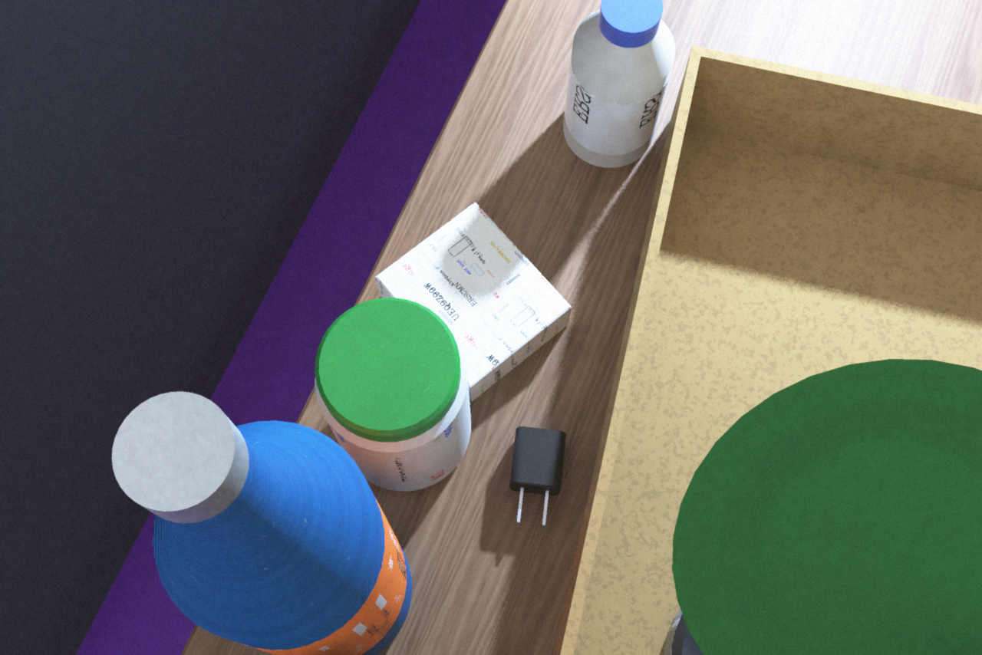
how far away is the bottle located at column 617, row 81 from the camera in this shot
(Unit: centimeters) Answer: Roughly 55.5 cm from the viewpoint.
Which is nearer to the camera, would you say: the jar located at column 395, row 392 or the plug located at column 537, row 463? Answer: It's the jar.
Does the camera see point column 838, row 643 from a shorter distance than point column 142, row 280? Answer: Yes.
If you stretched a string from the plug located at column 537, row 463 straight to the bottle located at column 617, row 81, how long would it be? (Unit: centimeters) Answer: About 19.5 cm apart.
